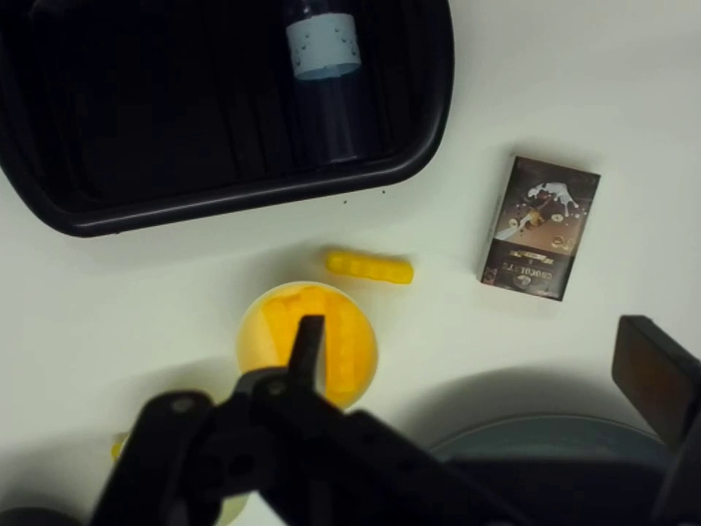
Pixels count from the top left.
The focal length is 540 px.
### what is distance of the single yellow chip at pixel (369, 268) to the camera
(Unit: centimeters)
Around 31.5 centimeters.

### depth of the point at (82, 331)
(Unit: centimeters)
Depth: 34.6 centimeters.

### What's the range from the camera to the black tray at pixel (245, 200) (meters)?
It's roughly 0.297 meters from the lens.

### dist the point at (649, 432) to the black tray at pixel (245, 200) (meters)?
They're about 0.283 meters apart.

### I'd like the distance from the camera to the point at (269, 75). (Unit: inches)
Roughly 12.1 inches from the viewpoint.

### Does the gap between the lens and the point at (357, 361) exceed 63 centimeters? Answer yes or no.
no

